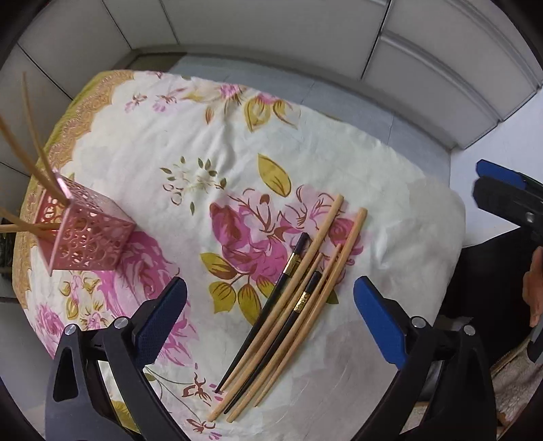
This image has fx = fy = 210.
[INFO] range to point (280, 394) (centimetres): 16.3
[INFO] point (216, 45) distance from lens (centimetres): 57.5
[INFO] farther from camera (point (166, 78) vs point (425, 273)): point (166, 78)
